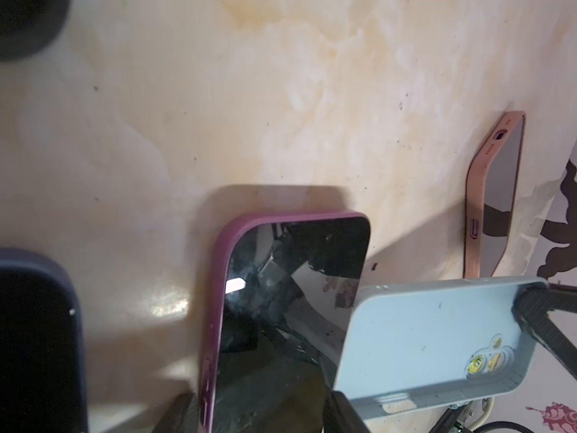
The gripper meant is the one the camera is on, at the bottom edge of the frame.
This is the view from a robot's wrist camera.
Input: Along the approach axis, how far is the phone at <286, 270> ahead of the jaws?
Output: 2.4 centimeters
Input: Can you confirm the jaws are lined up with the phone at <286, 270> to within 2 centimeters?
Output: No
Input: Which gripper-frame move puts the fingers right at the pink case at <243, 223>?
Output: Left: 0.3 centimeters, up: 5.6 centimeters, forward: 1.7 centimeters
